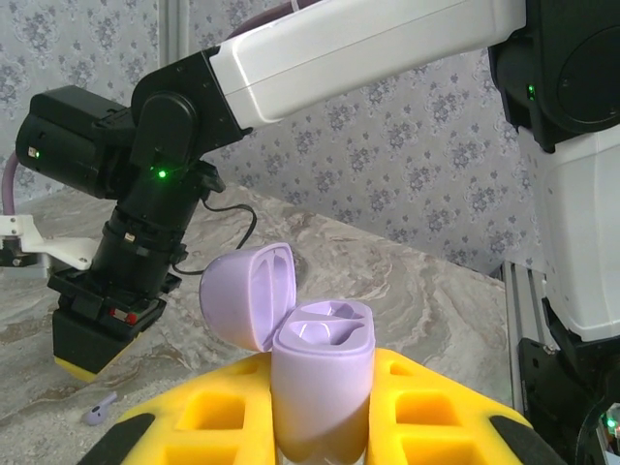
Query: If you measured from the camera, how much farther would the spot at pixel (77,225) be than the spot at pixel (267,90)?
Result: 32.0 cm.
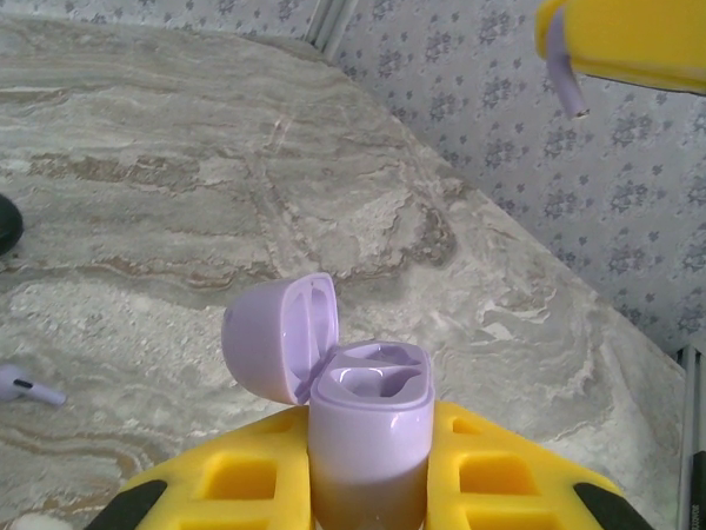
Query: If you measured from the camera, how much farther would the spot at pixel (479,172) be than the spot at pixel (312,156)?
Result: 21.9 cm.
